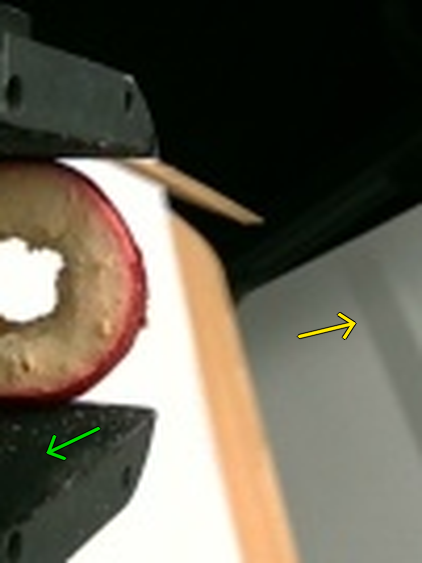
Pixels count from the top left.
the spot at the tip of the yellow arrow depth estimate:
6 feet
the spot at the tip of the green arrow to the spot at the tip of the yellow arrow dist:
6 feet
